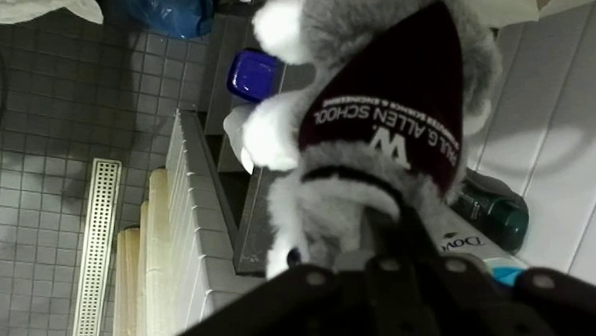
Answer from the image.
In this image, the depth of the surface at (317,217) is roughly 16.2 centimeters.
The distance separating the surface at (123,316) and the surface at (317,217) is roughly 91.3 centimeters.
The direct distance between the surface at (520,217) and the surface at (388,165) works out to 32.2 centimeters.
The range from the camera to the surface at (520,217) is 43.8 centimeters.
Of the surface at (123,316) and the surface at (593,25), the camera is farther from the surface at (123,316).
